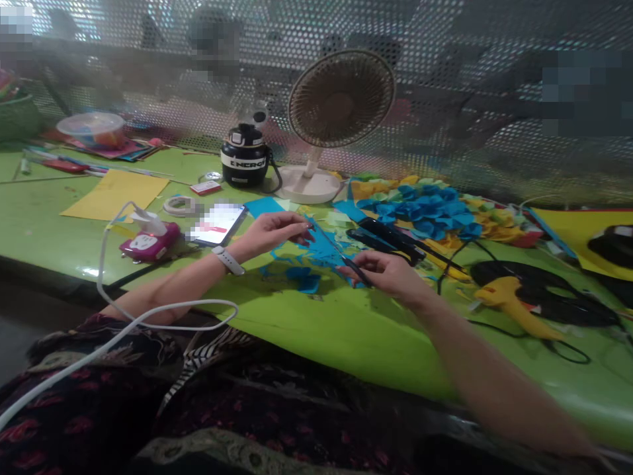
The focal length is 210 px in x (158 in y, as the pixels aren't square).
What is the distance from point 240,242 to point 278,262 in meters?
0.12

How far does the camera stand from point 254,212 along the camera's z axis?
0.45m

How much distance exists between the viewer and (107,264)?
0.860 ft

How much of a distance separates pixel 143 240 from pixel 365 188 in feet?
1.88

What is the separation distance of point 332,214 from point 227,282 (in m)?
0.33

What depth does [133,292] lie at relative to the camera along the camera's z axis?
214mm

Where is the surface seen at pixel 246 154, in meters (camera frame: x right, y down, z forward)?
(-0.157, -0.250, 0.449)

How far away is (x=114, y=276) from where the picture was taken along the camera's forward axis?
10.08 inches

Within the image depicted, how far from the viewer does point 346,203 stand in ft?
1.89

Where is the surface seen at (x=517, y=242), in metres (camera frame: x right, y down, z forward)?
(0.440, 0.017, 0.612)

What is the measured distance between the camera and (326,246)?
0.44 metres

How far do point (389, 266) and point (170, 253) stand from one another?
0.34m

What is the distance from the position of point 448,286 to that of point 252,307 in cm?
36.6

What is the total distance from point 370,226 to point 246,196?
0.30 meters

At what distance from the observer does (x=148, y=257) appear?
0.933 ft

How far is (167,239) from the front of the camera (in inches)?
12.22

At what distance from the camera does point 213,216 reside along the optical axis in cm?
40.6

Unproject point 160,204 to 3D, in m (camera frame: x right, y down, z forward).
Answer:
(-0.346, -0.100, 0.391)
